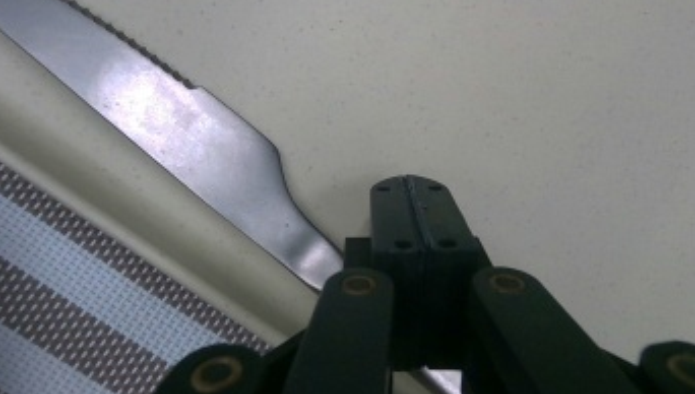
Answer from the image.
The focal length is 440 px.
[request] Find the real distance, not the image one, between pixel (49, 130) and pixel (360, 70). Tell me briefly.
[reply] About 3.1 inches.
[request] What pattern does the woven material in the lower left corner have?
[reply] Light blue and dark brown-and-white stripes
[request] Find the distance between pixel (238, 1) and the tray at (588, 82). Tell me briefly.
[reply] About 4.1 inches, straight-line.
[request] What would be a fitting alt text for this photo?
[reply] A black robot gripper over a metal knife lying on a pale, speckled surface.
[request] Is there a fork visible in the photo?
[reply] No, there isn't
